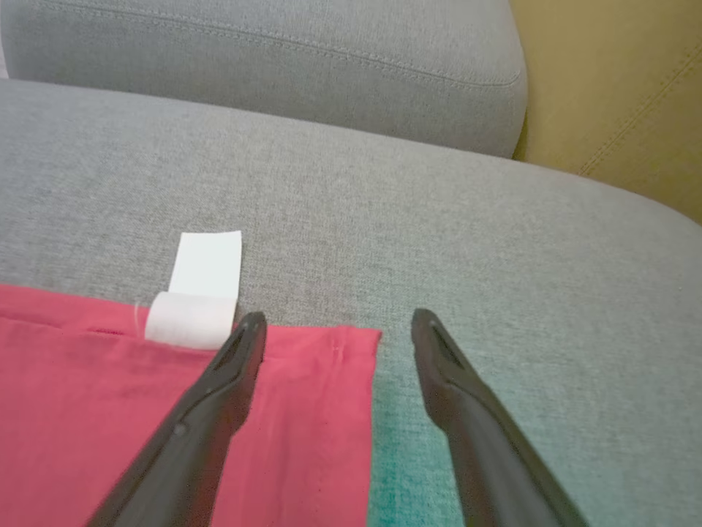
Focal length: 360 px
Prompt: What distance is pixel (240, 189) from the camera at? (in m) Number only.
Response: 0.174

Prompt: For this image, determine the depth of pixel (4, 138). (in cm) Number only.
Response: 16.5

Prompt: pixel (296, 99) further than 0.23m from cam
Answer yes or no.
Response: yes

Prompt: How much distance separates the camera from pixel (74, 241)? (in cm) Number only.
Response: 13.7

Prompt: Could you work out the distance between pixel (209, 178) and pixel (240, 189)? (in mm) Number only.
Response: 16

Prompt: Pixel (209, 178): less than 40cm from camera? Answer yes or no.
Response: yes

